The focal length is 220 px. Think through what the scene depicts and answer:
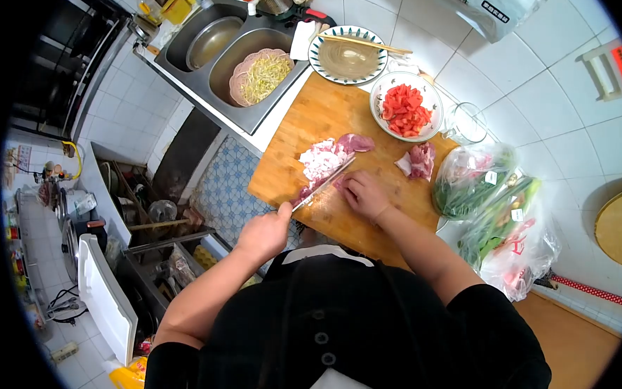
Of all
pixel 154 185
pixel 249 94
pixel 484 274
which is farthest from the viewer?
pixel 154 185

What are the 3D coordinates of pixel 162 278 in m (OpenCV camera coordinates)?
(-0.775, 0.425, 0.858)

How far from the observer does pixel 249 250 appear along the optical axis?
339 mm

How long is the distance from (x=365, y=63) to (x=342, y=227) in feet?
1.38

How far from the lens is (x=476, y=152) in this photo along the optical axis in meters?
0.42

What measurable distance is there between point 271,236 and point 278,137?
0.891ft

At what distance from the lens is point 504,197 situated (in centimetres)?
42.1

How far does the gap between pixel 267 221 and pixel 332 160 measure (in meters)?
0.21

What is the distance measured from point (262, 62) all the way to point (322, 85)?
317mm

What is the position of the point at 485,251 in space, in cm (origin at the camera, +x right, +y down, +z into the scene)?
(44.1, 15.0, 40.6)

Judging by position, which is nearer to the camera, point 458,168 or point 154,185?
point 458,168

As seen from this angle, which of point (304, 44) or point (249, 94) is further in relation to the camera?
point (249, 94)

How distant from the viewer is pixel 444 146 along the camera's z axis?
465 mm

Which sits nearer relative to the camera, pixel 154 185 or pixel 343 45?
pixel 343 45

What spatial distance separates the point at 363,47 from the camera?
0.47m

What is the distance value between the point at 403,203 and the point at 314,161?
23.6cm

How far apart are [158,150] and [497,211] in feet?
6.55

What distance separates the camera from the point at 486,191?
0.41 m

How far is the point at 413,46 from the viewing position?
40.6 centimetres

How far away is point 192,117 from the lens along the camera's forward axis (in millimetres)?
1313

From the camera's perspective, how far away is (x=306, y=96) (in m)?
0.51

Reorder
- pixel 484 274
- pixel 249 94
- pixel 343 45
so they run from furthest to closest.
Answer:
pixel 249 94
pixel 343 45
pixel 484 274

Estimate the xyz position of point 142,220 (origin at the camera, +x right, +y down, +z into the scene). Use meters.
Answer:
(-0.979, 0.151, 0.963)
